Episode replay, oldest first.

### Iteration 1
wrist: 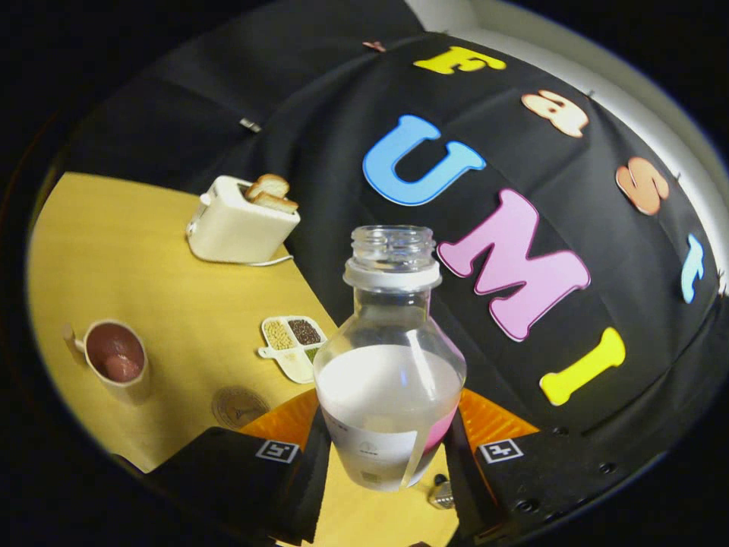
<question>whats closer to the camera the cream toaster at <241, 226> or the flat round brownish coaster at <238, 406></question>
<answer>the flat round brownish coaster</answer>

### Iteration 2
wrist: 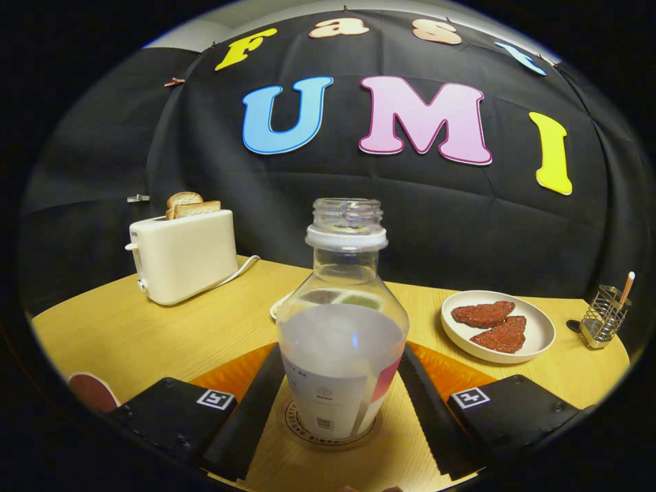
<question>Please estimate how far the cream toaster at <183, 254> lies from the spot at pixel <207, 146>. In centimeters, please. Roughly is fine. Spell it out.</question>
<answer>fifty-seven centimetres</answer>
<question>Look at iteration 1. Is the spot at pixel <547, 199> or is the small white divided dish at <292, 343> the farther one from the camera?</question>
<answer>the spot at pixel <547, 199></answer>

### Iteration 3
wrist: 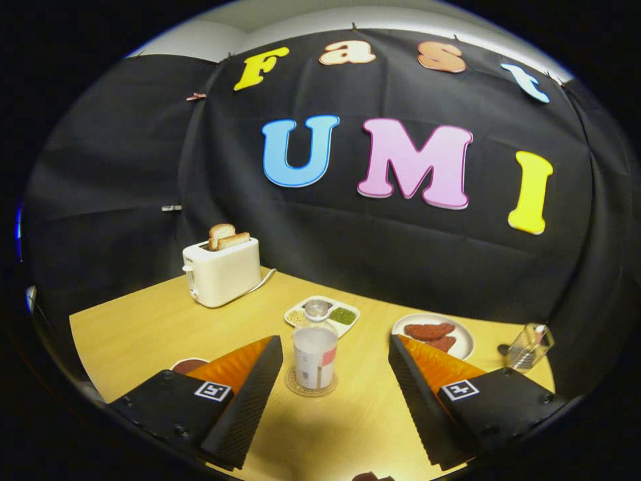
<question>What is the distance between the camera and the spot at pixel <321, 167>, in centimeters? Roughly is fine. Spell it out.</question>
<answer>seventy centimetres</answer>
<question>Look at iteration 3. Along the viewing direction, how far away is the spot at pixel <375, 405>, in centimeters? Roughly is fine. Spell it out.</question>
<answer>twenty-three centimetres</answer>
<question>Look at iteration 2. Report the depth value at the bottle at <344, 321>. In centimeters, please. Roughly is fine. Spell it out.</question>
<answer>eight centimetres</answer>
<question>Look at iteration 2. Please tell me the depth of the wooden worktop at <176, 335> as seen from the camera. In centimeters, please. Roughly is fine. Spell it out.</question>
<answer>twenty-five centimetres</answer>
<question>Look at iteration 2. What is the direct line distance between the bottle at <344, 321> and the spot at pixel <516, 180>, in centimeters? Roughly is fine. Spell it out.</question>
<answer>sixty-one centimetres</answer>
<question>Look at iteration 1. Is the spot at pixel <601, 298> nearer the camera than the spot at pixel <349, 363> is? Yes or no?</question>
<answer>no</answer>
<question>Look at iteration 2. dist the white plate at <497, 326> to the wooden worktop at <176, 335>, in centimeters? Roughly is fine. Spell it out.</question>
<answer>forty-eight centimetres</answer>
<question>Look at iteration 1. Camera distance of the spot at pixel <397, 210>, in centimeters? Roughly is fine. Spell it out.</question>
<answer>sixty-six centimetres</answer>
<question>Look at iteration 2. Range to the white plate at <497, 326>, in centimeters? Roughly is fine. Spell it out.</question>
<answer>twenty-four centimetres</answer>
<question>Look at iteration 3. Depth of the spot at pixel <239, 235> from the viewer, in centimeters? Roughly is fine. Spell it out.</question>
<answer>fifty-eight centimetres</answer>
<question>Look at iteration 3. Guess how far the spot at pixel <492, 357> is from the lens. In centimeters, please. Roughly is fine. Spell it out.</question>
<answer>thirty centimetres</answer>
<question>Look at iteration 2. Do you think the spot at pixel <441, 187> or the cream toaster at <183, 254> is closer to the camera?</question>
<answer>the cream toaster at <183, 254></answer>
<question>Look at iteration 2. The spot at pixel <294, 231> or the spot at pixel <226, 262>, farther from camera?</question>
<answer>the spot at pixel <294, 231></answer>
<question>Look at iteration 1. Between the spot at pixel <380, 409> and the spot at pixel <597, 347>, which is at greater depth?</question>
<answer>the spot at pixel <597, 347></answer>
